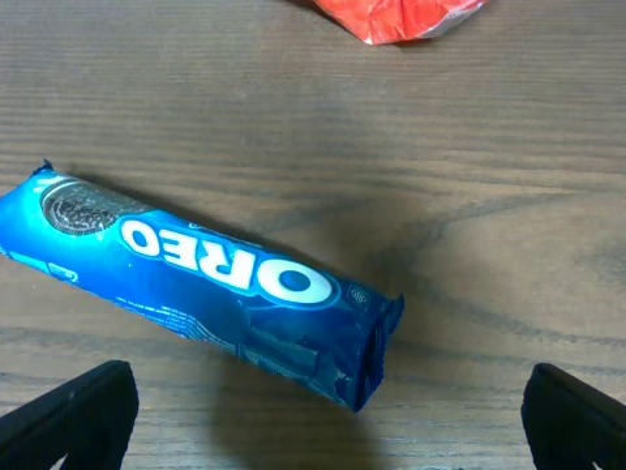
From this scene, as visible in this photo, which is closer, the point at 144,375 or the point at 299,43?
the point at 144,375

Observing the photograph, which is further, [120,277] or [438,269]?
[438,269]

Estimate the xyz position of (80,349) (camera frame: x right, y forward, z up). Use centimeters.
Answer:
(-10.7, 19.6, -5.2)

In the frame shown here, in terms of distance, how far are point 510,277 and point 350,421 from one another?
10.0cm

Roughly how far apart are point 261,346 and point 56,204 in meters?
0.10

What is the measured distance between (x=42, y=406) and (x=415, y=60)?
24.0 cm

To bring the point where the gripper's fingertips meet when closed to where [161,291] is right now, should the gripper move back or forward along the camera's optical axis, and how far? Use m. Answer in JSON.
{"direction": "forward", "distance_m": 0.073}

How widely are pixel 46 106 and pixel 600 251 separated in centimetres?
30.6

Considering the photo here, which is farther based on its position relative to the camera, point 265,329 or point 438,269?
point 438,269

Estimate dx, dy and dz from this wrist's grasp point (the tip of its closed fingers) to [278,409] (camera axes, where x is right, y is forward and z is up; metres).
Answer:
(-0.017, 0.089, -0.042)

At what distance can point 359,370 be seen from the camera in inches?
5.93

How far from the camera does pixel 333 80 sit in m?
0.24

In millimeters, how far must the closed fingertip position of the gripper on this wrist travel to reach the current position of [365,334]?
65

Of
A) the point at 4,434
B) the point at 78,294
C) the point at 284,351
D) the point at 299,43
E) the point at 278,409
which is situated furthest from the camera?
the point at 299,43

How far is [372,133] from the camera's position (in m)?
0.23

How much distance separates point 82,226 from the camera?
0.17 metres

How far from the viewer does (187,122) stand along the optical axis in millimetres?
236

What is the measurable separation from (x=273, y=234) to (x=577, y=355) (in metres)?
0.15

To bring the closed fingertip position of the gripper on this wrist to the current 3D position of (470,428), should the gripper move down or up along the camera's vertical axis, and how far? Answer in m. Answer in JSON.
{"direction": "down", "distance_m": 0.049}

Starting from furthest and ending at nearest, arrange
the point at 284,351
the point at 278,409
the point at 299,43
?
the point at 299,43 > the point at 278,409 > the point at 284,351

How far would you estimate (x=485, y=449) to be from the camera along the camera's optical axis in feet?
0.57

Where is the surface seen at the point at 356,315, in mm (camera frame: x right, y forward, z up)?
(17, 161, -30)

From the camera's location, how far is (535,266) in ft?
0.66

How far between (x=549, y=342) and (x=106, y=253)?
19.5 cm

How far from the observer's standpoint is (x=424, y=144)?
0.23 metres

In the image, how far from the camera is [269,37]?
0.834 feet

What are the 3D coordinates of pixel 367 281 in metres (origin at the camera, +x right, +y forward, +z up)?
(0.026, 0.201, -0.022)
